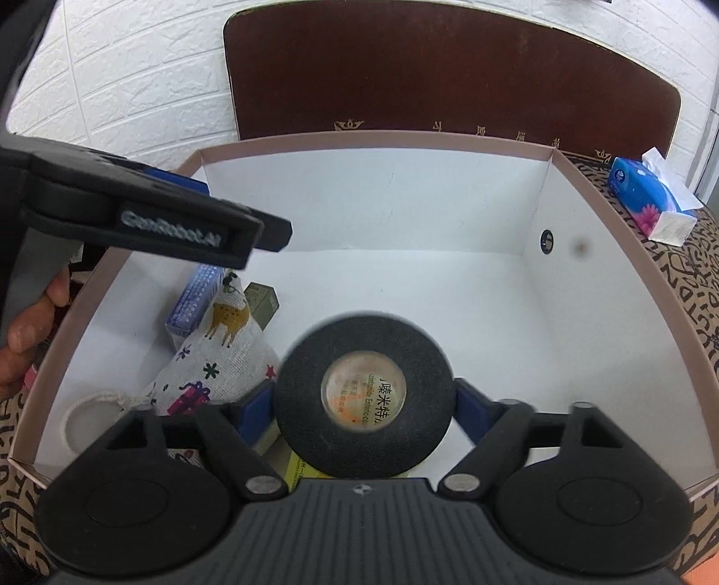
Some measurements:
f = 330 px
- When you look at this photo, can you tell me which of the two, the spot at <285, 35> or the spot at <532, 197>, is positioned farther away from the camera that took it? Use a full sentence.
- In this photo, of the spot at <285, 35> and the spot at <532, 197>, the more distant one is the spot at <285, 35>.
- Which one's further back, the spot at <136, 266> or the spot at <451, 336>? Use a full sentence.
- Checking the spot at <136, 266> against the spot at <451, 336>, the farther from the camera turns out to be the spot at <451, 336>.
- So how far away from us is the spot at <607, 284> in this picture? A rough figure will do. Use a full sentence.
- Along the camera's viewing axis, the spot at <607, 284> is 157 mm out.
- Depth estimate for the spot at <363, 182>, please. A rough figure will do. Use a full sentence.
- The scene depth at the spot at <363, 182> is 234 mm.
- What depth would a depth sensor at the camera report for the spot at <188, 267>? A rough figure will do. Use a full sentence.
- The spot at <188, 267> is at a depth of 217 mm.
